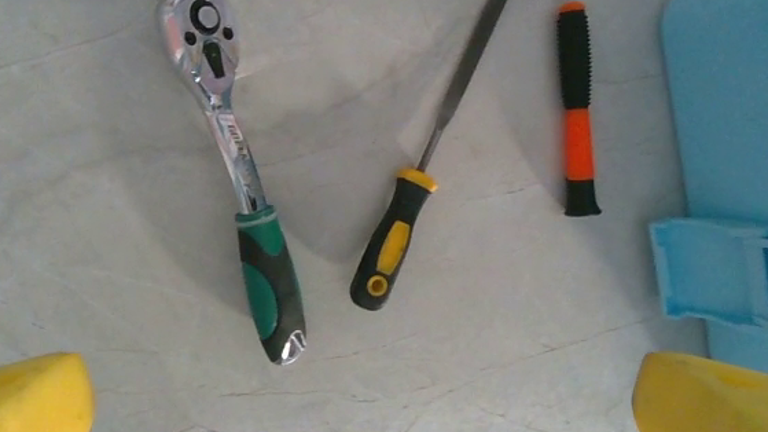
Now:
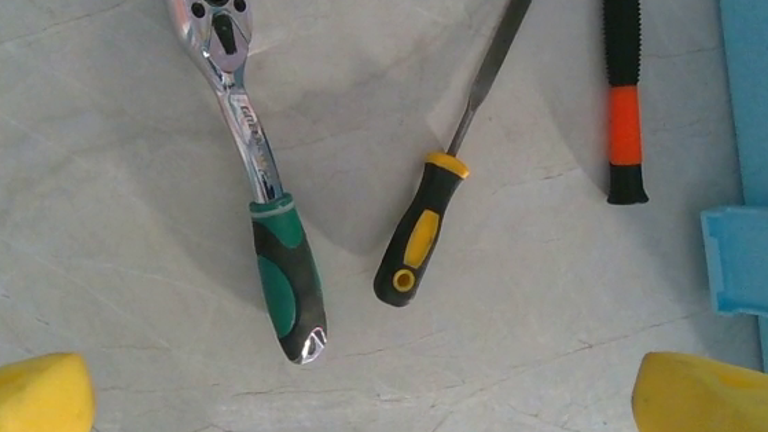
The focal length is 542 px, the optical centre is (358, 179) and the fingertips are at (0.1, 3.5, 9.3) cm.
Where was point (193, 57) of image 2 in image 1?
[184, 80]
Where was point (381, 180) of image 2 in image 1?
[356, 194]
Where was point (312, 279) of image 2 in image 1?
[292, 285]
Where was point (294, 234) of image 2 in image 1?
[276, 243]
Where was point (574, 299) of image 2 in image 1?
[537, 305]
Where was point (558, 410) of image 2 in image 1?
[523, 410]
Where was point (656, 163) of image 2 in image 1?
[608, 178]
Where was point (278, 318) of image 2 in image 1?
[260, 322]
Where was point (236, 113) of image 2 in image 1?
[224, 132]
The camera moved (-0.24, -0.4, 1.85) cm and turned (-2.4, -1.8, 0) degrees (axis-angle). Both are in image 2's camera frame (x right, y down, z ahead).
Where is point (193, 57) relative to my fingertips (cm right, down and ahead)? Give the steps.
In image 1: (184, 80)
Lens distortion: small
With the camera's turn undone = (184, 80) rotated by (2.4, 1.8, 0) degrees = (201, 57)
Shift in x = 201 - 193 = 8 px, too small to triangulate
Depth: about 18.2 cm
Right of the camera = (x - centre x) * depth / focal length = (193 - 358) * 18.2 / 542 = -5.5 cm
Down from the camera = (y - centre y) * depth / focal length = (57 - 179) * 18.2 / 542 = -4.1 cm
From the fingertips = (right, down, depth) - fingertips = (-5.5, -4.1, 18.2) - (0.1, 3.5, 9.3) = (-5.6, -7.6, 8.9) cm
Is that point where the fingertips would close? no
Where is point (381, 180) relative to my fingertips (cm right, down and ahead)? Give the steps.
In image 1: (356, 194)
Lens distortion: small
With the camera's turn undone = (356, 194) rotated by (2.4, 1.8, 0) degrees = (373, 171)
Shift in y = 171 - 180 = -9 px, too small to triangulate
Depth: about 21.5 cm
Right of the camera = (x - centre x) * depth / focal length = (381 - 358) * 21.5 / 542 = 0.9 cm
Down from the camera = (y - centre y) * depth / focal length = (180 - 179) * 21.5 / 542 = 0.0 cm
From the fingertips = (right, down, depth) - fingertips = (0.9, 0.0, 21.5) - (0.1, 3.5, 9.3) = (0.8, -3.5, 12.2) cm
Is that point where the fingertips would close? no
